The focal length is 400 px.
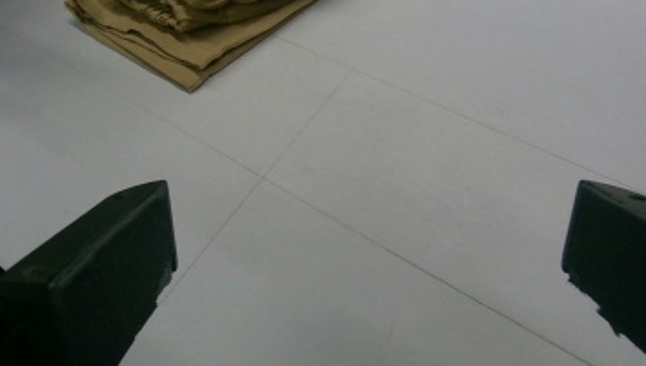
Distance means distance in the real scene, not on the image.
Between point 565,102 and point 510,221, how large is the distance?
8.8 cm

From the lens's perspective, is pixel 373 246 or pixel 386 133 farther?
pixel 386 133

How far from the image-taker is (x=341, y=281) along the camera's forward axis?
0.611 ft

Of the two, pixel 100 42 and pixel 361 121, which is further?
pixel 100 42

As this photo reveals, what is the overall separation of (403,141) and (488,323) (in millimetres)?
101

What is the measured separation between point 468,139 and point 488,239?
5.9 centimetres

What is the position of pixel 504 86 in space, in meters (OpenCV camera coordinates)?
(0.111, -0.059, 0.235)

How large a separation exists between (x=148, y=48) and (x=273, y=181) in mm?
133

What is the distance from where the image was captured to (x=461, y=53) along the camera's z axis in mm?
250

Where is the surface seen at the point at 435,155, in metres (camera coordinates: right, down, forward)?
(0.062, -0.015, 0.215)

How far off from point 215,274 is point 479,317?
122mm

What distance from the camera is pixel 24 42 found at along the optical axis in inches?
11.07

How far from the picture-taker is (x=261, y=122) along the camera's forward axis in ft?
0.767

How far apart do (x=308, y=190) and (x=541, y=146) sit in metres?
0.130

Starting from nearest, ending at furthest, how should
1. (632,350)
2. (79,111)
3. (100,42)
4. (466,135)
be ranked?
1. (632,350)
2. (466,135)
3. (79,111)
4. (100,42)

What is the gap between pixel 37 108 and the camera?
0.251m

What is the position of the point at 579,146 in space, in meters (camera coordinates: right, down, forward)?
(0.141, -0.020, 0.212)

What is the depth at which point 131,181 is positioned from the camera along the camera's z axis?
220 millimetres

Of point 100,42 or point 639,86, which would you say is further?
point 100,42

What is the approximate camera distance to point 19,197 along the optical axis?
0.220 metres

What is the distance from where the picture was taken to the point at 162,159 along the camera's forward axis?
0.225 metres

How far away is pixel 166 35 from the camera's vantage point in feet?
0.855

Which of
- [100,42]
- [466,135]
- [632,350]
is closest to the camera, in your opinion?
[632,350]
